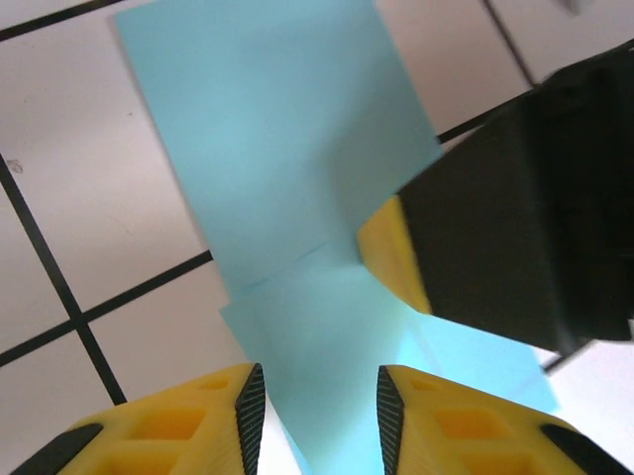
How far does the paper at [277, 168] sit from the surface at [627, 255]?
Options: 0.105 m | 0.070 m | 0.240 m | 0.159 m
0.105 m
Along the viewing direction, how far away is the surface at [102, 98]?
Options: 0.264 m | 0.137 m
0.137 m
Checking: how far is the surface at [342, 158] from the surface at [362, 455]?
Options: 0.158 m | 0.108 m
0.108 m
